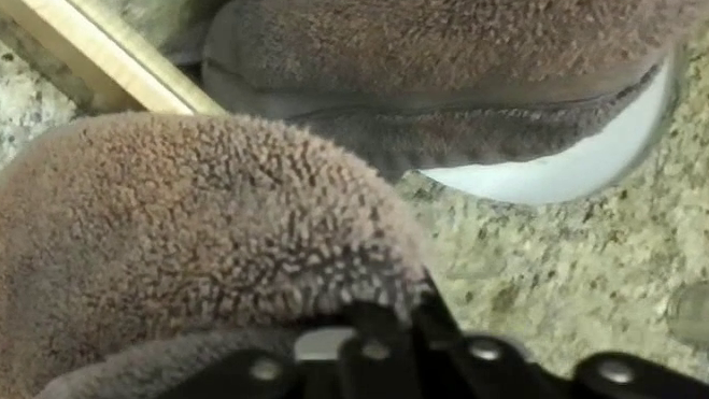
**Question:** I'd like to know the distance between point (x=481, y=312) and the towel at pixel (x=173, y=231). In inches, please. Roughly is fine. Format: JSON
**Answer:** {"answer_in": 21}

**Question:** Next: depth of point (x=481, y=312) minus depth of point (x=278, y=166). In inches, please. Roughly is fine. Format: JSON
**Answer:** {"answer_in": 20}

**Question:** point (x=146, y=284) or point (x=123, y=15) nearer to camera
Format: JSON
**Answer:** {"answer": "point (x=146, y=284)"}

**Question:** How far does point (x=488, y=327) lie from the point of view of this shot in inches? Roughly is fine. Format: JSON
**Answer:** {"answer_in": 26}

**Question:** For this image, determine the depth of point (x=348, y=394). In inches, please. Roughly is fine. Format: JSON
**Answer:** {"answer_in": 4}

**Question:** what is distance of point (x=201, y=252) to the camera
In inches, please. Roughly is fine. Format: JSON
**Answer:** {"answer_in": 6}

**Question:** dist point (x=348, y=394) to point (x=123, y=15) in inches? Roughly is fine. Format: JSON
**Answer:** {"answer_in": 22}

